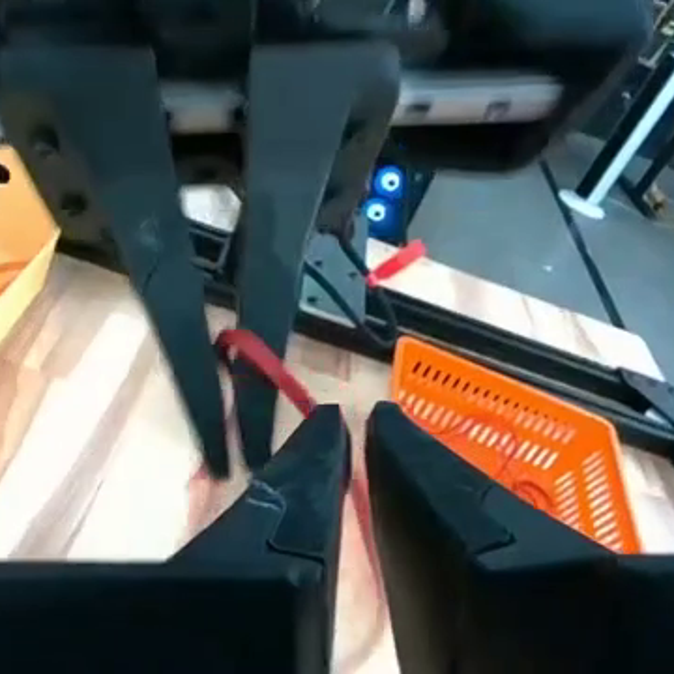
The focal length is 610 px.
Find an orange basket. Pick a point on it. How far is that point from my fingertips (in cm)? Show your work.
Where the fingertips would meet: pixel (364, 438), depth ≈ 10.9 cm
Orange basket: pixel (540, 446), depth ≈ 41.2 cm
Ahead = object depth - fingertip depth = 41.2 - 10.9 = 30.3 cm
Right of the fingertips ≈ 14.9 cm
Down from the fingertips ≈ 5.7 cm
Distance = sqrt(ahead^2 + right^2 + down^2) = sqrt(30.3^2 + 14.9^2 + 5.7^2) = 34.2 cm
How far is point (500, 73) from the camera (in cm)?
13.5
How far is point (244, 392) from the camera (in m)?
0.110
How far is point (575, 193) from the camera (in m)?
3.695
